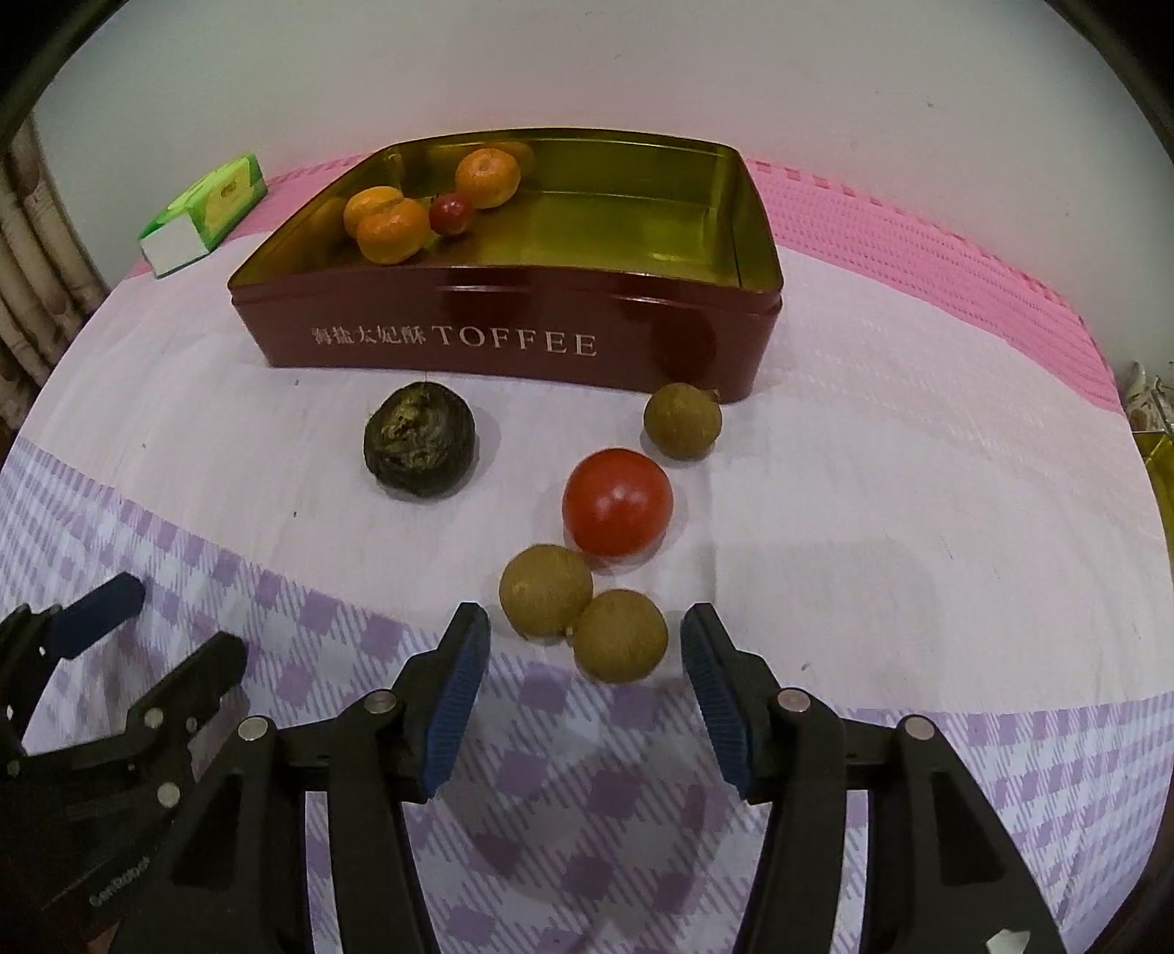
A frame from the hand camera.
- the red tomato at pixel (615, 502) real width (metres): 0.030
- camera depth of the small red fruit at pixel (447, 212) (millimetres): 208
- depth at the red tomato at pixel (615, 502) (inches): 4.6
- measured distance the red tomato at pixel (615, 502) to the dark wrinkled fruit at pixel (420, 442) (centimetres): 6.2
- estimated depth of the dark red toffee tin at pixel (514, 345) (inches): 6.1
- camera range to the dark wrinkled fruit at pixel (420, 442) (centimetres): 13.1
